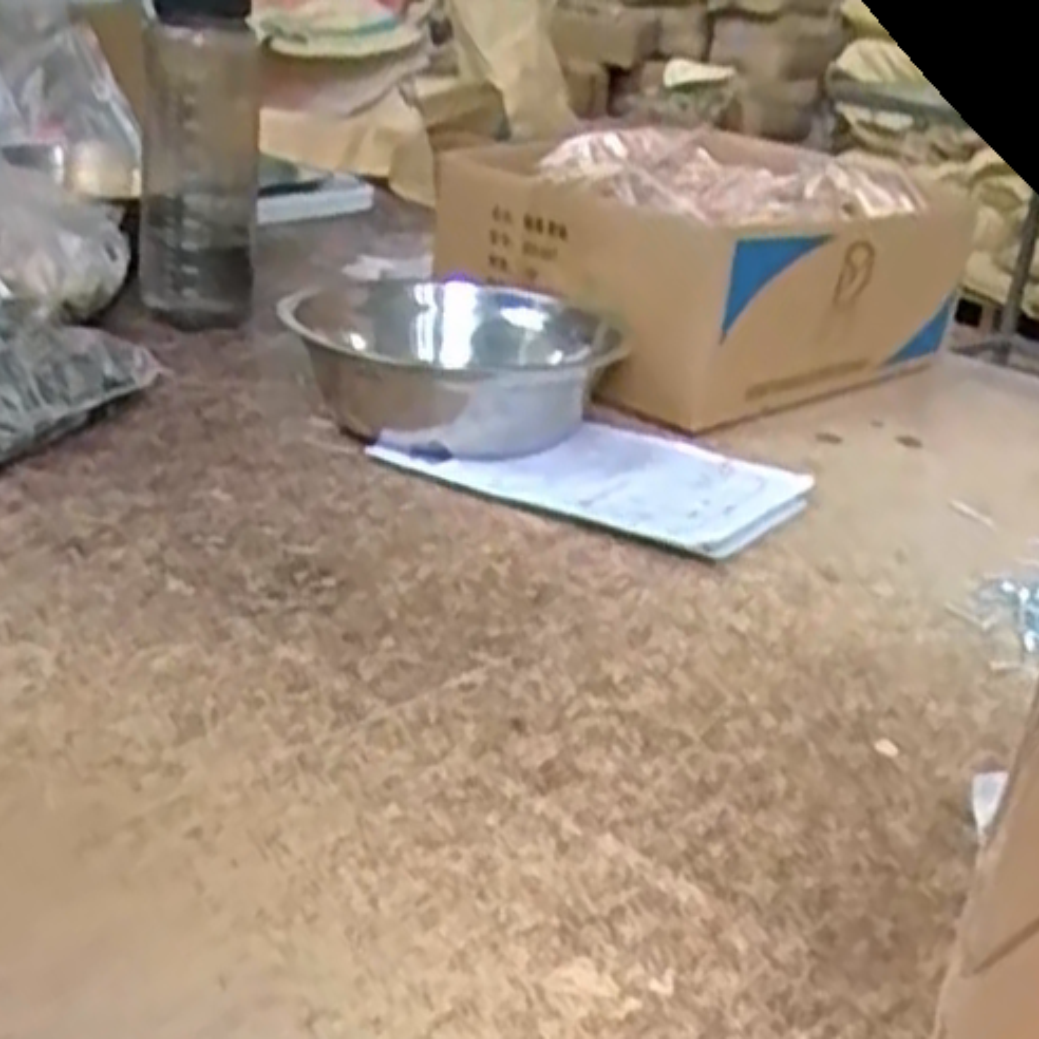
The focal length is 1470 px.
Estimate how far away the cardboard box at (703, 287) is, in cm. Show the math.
Edges: (431, 267), (959, 294)
Actual size: about 38.8 cm
Apparent size = sqrt((959 - 431)^2 + (294 - 267)^2) = 529 px
Depth = focal length * actual size / apparent size = 1470 * 38.8 / 529 = 107.8 cm
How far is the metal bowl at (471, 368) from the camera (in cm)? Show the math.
Edges: (276, 311), (624, 355)
Actual size: about 21.7 cm
Apparent size = sqrt((624 - 276)^2 + (355 - 311)^2) = 351 px
Depth = focal length * actual size / apparent size = 1470 * 21.7 / 351 = 90.9 cm
